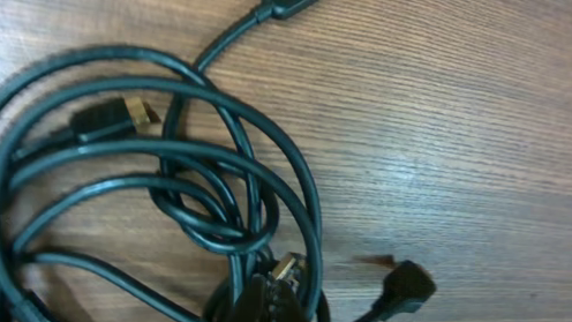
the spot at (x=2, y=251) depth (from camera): 12.4 centimeters.
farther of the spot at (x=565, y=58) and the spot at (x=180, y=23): The spot at (x=565, y=58).
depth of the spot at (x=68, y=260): 14.1 centimeters.
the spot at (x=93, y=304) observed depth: 15.1 centimeters.
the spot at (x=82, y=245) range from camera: 14.8 centimeters.
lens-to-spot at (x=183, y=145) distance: 13.2 centimeters.
